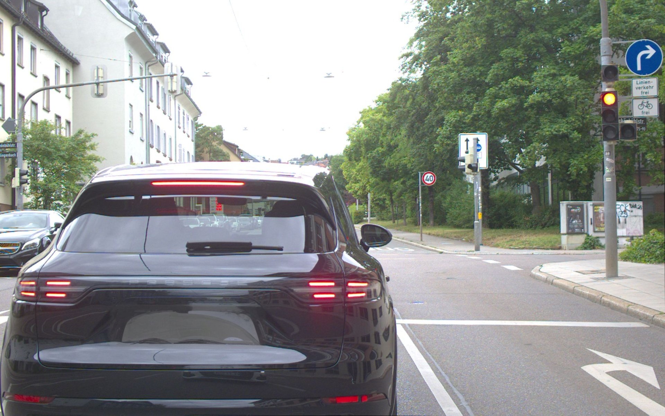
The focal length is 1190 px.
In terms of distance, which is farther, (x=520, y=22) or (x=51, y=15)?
(x=51, y=15)

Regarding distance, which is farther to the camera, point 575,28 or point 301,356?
point 575,28

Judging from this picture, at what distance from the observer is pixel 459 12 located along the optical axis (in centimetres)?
4711

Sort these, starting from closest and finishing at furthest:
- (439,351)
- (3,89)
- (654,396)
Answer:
1. (654,396)
2. (439,351)
3. (3,89)

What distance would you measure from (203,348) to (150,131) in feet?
228

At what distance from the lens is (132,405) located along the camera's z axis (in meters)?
5.35

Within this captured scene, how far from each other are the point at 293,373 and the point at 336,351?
0.74 feet

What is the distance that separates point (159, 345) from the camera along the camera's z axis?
207 inches

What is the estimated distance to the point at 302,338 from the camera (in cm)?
532

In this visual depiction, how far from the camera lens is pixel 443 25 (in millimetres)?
54266

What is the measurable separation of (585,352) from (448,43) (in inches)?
1596

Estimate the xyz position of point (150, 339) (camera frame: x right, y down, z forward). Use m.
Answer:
(-0.81, 0.61, 5.34)

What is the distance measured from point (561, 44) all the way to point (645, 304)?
27941mm

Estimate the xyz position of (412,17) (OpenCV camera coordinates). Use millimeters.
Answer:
(3758, -8472, 54316)

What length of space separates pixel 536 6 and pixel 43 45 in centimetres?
2778

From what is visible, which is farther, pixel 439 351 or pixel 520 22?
pixel 520 22

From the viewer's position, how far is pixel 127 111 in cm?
6846

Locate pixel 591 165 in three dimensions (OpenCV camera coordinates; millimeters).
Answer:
(8797, -1274, 39956)

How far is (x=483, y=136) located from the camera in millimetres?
41697

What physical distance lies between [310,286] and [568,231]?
39.7m

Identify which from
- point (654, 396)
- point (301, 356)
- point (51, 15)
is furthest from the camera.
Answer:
point (51, 15)

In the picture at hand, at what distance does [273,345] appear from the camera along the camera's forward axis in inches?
209

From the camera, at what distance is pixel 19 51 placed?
53843 mm
